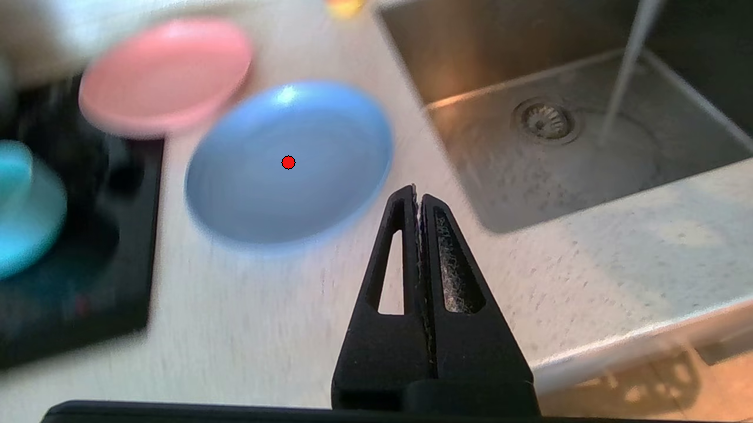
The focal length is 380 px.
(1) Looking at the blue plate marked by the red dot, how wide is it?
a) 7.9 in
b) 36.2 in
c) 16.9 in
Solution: a
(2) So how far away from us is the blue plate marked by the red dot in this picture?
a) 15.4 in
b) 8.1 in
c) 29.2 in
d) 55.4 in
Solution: a
